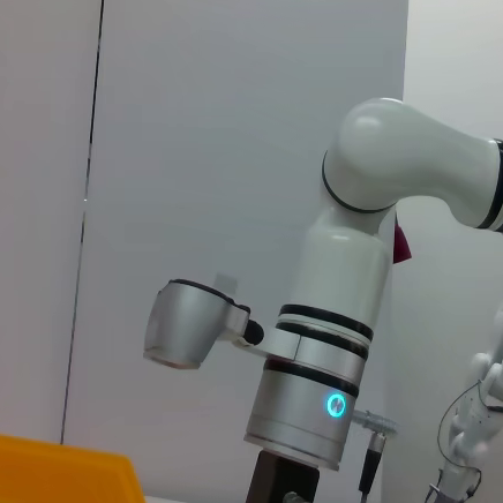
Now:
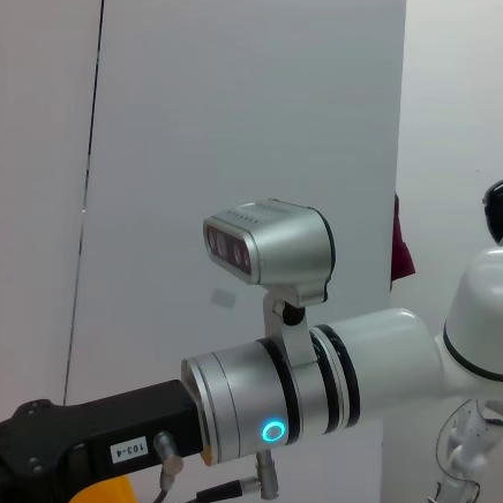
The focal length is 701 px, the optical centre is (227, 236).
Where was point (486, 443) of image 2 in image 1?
[488, 430]
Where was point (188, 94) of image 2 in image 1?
[190, 79]
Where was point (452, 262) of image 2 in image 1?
[455, 250]
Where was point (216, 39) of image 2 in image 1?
[218, 24]
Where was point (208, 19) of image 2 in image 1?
[210, 3]
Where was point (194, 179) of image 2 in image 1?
[196, 165]
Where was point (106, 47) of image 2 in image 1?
[108, 33]
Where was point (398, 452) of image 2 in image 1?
[400, 440]
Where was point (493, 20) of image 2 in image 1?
[497, 6]
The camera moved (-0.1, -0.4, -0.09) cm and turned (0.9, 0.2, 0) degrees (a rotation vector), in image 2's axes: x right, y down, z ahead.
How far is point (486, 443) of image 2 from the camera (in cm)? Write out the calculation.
Same point in image 1: (488, 430)
Lens distortion: small
Corrected for the turn = (488, 430) rotated by (-0.9, -0.2, 0) degrees = (486, 442)
Parallax in y = 442 - 443 = -1 px, too small to triangulate
Depth by eye ≈ 182.6 cm
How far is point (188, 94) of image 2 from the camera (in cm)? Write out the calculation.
Same point in image 1: (190, 79)
Lens distortion: small
Corrected for the turn = (190, 79) rotated by (-0.9, -0.2, 0) degrees = (188, 90)
Parallax in y = 90 - 94 = -4 px, too small to triangulate
Depth by eye ≈ 91.9 cm
